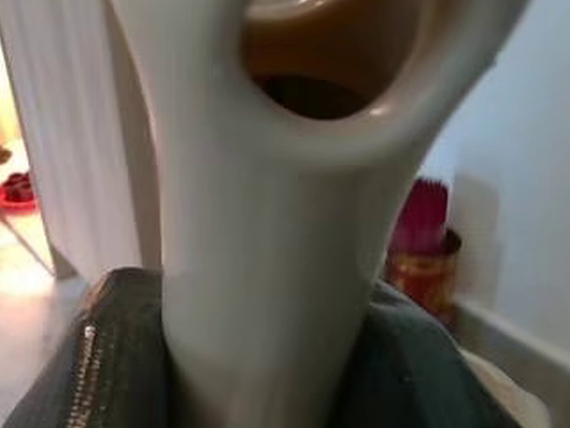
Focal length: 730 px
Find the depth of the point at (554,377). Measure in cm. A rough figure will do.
Approximately 106 centimeters.

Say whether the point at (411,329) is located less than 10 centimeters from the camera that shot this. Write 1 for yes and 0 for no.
1

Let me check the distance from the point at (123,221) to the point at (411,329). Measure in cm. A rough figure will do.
Somewhere around 93 centimeters.

